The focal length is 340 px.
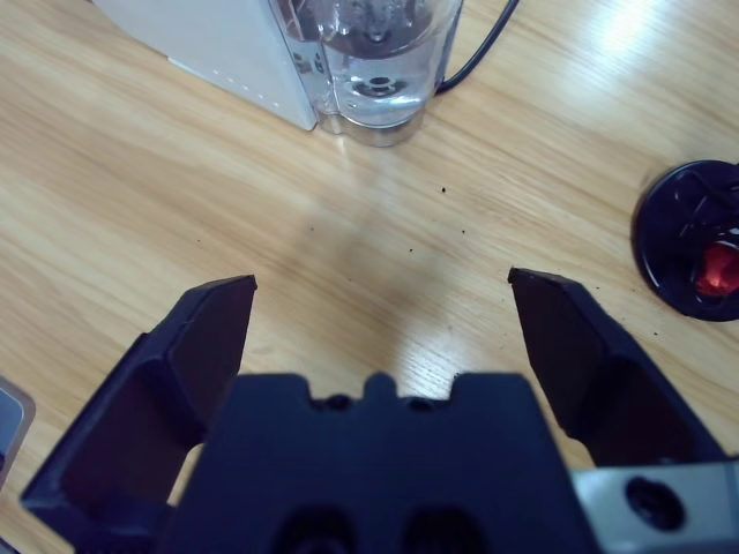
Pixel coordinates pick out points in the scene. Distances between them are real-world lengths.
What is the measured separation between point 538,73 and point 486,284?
15.7cm

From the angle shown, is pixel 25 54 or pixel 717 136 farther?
pixel 25 54

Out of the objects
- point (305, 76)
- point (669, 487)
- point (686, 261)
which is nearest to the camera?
point (669, 487)

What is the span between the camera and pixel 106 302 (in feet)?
0.807

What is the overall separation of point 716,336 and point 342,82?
0.295 metres

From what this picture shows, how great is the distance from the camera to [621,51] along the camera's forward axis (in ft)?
0.795

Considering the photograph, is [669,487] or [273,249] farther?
[273,249]

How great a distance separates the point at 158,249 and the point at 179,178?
0.054 meters

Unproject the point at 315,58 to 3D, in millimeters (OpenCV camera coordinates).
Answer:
(-32, -120, 174)

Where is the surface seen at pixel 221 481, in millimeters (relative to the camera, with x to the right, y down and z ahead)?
(-20, 24, 43)

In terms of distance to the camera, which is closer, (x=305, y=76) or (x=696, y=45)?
(x=305, y=76)

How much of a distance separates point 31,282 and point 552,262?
0.379 m

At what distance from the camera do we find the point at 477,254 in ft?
0.786

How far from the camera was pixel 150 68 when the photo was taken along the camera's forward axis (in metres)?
0.254

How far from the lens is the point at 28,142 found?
0.254 m

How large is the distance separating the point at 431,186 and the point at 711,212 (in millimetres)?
187

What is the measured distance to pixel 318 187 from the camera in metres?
0.246

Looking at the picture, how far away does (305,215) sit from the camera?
0.804 ft

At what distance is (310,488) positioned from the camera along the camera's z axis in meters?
0.042

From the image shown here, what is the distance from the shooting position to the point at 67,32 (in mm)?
259

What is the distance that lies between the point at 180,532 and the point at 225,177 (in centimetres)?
25.3

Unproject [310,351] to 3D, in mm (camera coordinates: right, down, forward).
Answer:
(-48, 41, 240)

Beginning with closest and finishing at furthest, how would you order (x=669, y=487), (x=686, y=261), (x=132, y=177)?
(x=669, y=487) → (x=686, y=261) → (x=132, y=177)
